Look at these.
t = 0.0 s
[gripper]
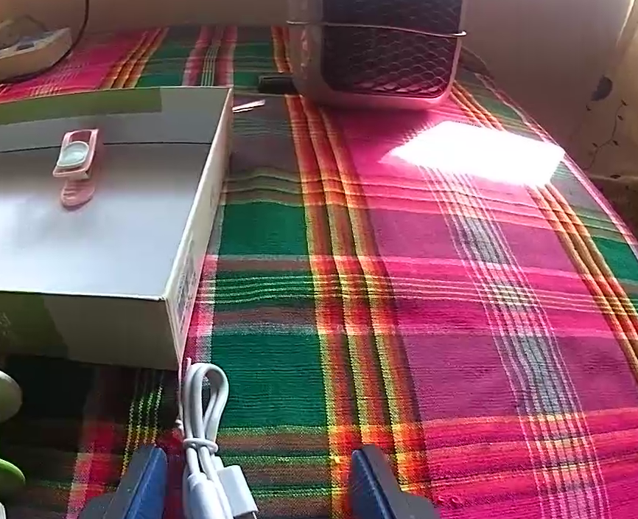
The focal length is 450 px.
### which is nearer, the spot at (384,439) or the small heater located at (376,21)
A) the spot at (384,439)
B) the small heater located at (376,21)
A

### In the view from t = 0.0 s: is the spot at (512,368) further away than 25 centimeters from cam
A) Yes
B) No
B

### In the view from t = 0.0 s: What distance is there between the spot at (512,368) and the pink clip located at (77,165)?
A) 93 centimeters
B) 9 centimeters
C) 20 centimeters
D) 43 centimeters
C

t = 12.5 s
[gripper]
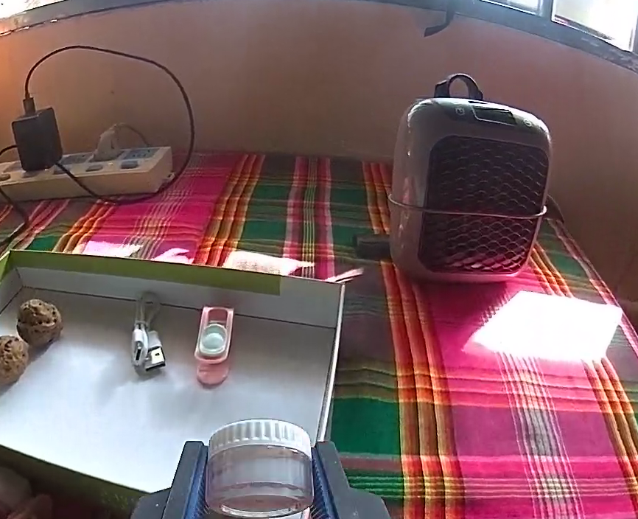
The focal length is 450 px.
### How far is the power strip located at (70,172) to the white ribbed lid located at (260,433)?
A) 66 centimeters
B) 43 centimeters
B

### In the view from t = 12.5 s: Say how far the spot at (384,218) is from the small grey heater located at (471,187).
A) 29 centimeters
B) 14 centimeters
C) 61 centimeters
B

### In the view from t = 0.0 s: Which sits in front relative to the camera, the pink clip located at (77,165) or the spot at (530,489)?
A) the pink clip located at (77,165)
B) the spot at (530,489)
B

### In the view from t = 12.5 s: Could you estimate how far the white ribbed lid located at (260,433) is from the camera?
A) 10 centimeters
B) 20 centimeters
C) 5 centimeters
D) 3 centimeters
A

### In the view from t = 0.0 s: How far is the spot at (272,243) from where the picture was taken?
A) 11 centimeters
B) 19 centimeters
B

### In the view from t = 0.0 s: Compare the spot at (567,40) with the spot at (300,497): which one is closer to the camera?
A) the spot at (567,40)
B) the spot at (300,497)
B

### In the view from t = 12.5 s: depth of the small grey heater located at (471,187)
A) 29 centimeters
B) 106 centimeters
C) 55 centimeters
A

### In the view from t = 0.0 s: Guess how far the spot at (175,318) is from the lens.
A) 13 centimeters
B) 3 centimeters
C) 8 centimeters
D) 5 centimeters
A

